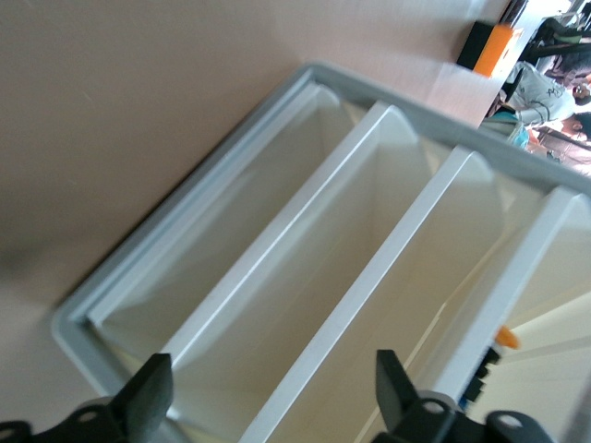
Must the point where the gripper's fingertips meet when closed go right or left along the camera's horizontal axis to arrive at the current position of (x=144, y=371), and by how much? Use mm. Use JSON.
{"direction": "left", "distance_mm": 47}

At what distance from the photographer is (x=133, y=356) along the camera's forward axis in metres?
0.241

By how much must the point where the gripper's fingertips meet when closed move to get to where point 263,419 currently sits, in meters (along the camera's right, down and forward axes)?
(-0.007, 0.032, 0.008)

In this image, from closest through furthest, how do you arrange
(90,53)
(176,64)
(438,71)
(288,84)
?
(90,53) → (176,64) → (288,84) → (438,71)

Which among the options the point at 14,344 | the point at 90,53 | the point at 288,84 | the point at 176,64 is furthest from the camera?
the point at 288,84

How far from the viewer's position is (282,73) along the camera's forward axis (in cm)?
29.2

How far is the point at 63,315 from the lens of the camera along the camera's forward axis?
23.6 centimetres

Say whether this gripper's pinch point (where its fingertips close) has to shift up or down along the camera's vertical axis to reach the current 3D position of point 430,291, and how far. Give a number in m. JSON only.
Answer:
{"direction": "down", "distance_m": 0.032}

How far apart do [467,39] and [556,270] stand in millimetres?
494

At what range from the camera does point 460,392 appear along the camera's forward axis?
18.0 centimetres

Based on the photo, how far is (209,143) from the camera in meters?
0.272

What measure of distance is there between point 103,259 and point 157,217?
0.159 ft

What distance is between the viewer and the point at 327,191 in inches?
9.60

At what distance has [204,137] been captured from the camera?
0.868ft

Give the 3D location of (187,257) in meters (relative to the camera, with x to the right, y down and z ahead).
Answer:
(-0.084, 0.024, 0.271)

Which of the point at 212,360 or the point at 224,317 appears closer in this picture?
the point at 224,317

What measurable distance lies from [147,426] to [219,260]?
0.171m

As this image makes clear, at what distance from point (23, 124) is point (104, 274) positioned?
0.372 ft

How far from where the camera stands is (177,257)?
0.265 m

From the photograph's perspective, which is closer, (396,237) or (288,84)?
(396,237)

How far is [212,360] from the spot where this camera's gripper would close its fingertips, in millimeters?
109

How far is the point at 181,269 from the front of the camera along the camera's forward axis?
271mm

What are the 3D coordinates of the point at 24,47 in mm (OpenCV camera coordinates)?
(-117, -76, 152)

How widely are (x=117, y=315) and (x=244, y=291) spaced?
9.6cm

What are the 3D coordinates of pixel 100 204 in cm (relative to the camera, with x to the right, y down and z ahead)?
(-12.6, -1.3, 22.6)

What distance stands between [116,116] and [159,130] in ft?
0.102
